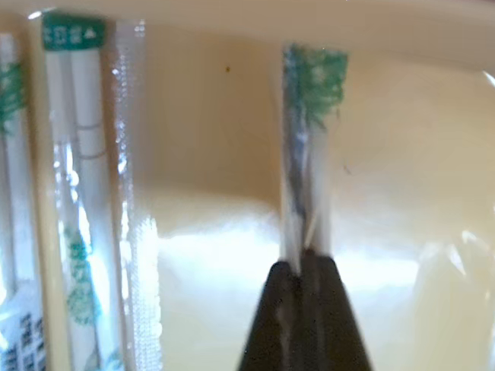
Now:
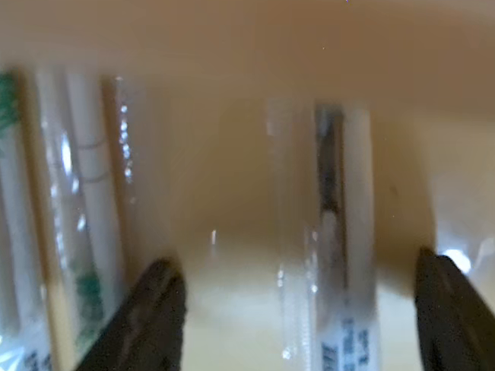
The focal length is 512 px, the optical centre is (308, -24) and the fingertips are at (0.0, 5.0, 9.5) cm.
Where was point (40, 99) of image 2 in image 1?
[48, 85]
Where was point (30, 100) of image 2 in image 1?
[37, 87]
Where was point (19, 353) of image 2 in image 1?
[15, 313]
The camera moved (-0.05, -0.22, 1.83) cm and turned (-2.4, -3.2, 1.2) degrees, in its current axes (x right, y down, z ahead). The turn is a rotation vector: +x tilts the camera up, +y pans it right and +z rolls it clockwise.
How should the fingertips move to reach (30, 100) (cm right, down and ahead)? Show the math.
Same point in image 1: (37, 87)
Lens distortion: small
With the camera's turn undone = (37, 87) rotated by (2.4, 3.2, -1.2) degrees = (77, 67)
Shift in x = 77 − 30 = 47 px
Pixels from centre = 77 − 308 = -231 px
Depth = (focal length × move right − pixels from centre × move ahead) / shift = (512 × (-0.05) − (-231) × 1.83) / 47 = (-25.6 − (-422.73)) / 47 = 397.13 / 47 = 8.4 cm
Right of the camera = (x − centre x) × depth / focal length = (30 − 308) × 8.4 / 512 = -4.6 cm
Down from the camera = (y − centre y) × depth / focal length = (100 − (-24)) × 8.4 / 512 = 2.0 cm
From the fingertips = (right, down, depth) − fingertips = (-4.6, 2.0, 8.4) − (0.0, 5.0, 9.5) = (-4.6, -3.0, -1.1) cm
Is that point where the fingertips would close? no
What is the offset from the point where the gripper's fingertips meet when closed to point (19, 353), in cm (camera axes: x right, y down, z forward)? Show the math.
Same point in image 1: (15, 313)
Lens distortion: small
With the camera's turn undone = (15, 313) rotated by (2.4, 3.2, -1.2) degrees = (65, 279)
Shift in y = 279 − 353 = -74 px
Pixels from centre = 279 − (-24) = 303 px
Depth = (focal length × move down − pixels from centre × move ahead) / shift = (512 × (-0.22) − 303 × 1.83) / (-74) = (-112.64 − 554.49) / (-74) = -667.13 / (-74) = 9.0 cm
Right of the camera ≈ -5.1 cm
Down from the camera ≈ 6.2 cm
From the fingertips = (right, down, depth) − fingertips = (-5.1, 6.2, 9.0) − (0.0, 5.0, 9.5) = (-5.1, 1.2, -0.5) cm
Is that point where the fingertips would close? no
